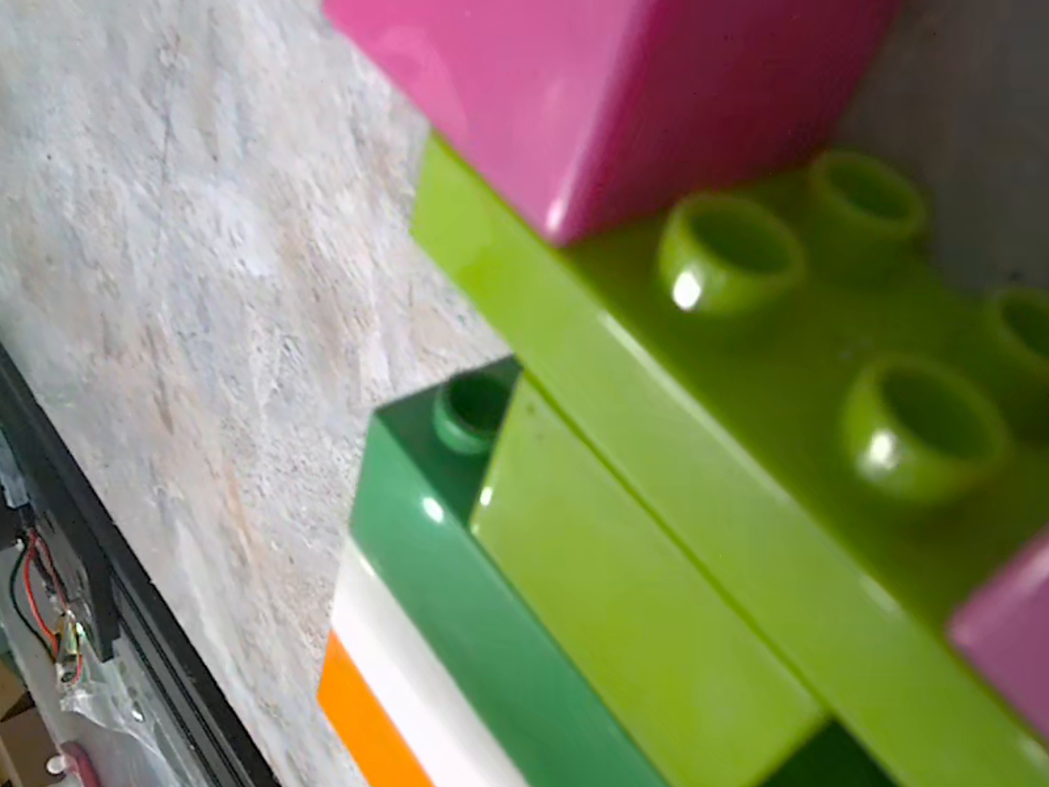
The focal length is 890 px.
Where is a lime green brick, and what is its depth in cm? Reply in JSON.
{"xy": [854, 429], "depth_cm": 5.4}
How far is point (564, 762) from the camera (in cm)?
8.3
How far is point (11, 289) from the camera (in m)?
0.346
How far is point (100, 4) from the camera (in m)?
0.188
